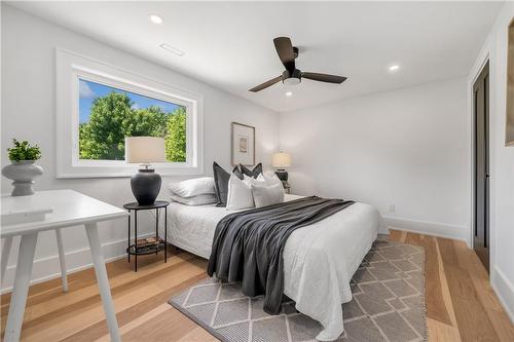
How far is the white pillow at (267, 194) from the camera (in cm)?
245.3
